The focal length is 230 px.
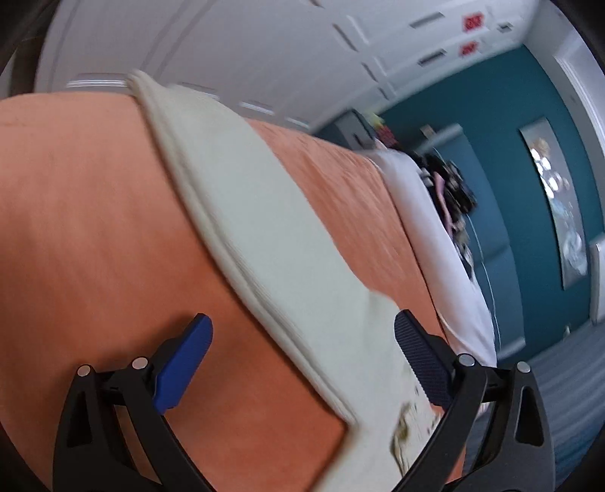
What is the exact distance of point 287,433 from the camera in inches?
5.00

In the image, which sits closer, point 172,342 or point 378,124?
point 172,342

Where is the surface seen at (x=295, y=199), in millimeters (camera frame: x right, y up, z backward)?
(-6, 47, -224)

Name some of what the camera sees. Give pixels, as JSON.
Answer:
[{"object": "blanket", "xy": [95, 227]}]

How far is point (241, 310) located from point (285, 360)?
2.03 inches

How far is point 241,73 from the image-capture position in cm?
74.5

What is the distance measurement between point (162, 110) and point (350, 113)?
1.62 metres

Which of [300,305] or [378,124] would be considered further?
[378,124]

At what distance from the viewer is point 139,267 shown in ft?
0.33

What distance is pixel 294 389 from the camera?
15.0 cm

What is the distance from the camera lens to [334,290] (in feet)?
0.71

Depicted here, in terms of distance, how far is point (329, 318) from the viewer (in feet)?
0.63

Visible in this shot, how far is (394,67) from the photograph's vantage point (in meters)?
1.04

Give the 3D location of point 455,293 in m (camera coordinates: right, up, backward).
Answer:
(0.575, -0.172, -0.726)

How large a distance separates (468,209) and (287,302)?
1.17m

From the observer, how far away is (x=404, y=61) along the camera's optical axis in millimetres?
986

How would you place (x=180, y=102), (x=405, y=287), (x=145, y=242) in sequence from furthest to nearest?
(x=405, y=287) → (x=180, y=102) → (x=145, y=242)

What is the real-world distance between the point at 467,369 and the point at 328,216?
25.4 cm
